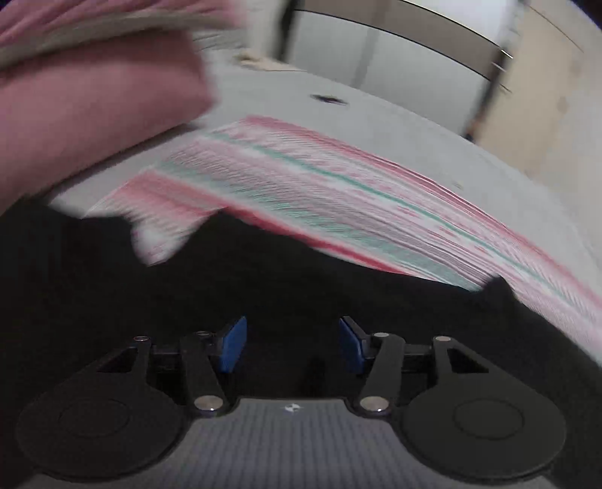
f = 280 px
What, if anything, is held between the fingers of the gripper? Nothing is plainly held between the open fingers, although black fabric lies just beyond them.
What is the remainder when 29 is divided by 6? The remainder is 5.
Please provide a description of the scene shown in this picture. An open gripper with blue-tipped fingers faces a piece of black fabric on a pale-covered bed, with a striped cloth and pink cushions behind it.
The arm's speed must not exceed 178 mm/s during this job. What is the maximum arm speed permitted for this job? 178 mm/s
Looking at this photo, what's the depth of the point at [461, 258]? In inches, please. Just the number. 12.1
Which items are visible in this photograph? The view includes a gripper, black fabric, a striped cloth, a pale bed covering and pink cushions or pillows.
